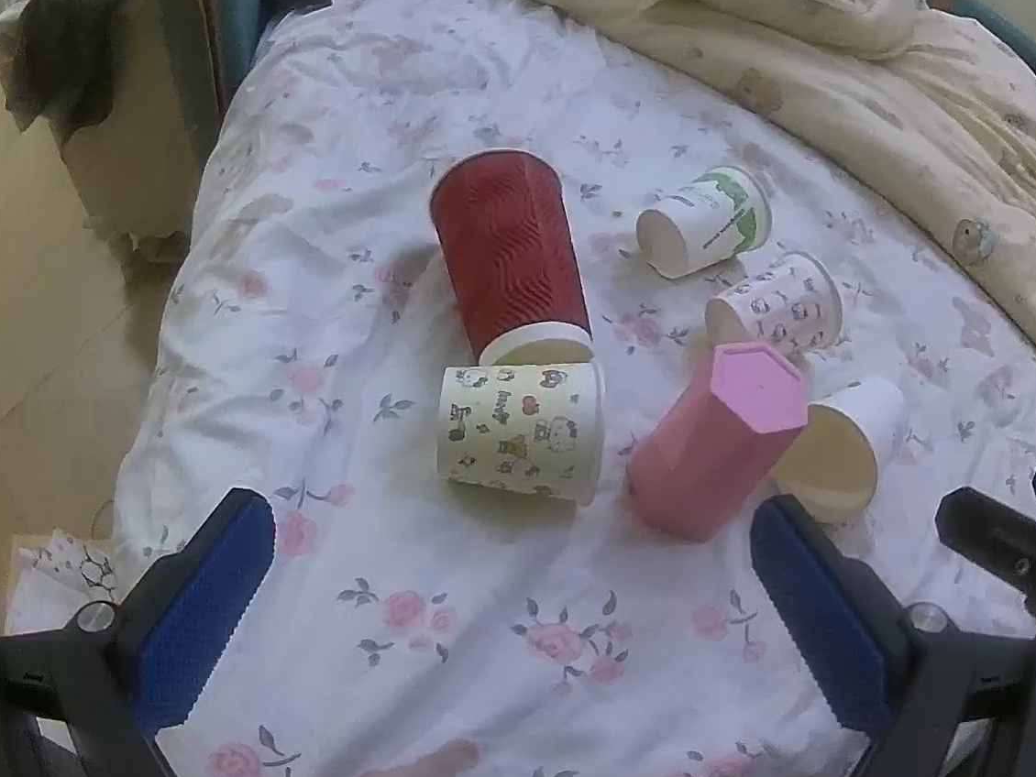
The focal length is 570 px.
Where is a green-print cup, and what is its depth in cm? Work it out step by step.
Location: (703, 219)
Edge pixels: (685, 185), (722, 261)
Span in the image = sqrt((722 - 685)^2 + (261 - 185)^2) = 85 px
Actual span: about 5.7 cm
Depth = focal length * actual span / span in the image = 570 * 5.7 / 85 = 38.2 cm
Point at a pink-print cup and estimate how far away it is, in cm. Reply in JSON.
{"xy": [777, 307], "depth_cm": 30.7}
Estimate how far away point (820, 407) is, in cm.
25.8
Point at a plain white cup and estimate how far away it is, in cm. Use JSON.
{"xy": [841, 448], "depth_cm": 25.1}
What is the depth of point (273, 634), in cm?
19.3
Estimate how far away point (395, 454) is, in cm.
27.1
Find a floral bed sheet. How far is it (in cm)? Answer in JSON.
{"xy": [508, 628], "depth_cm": 22.4}
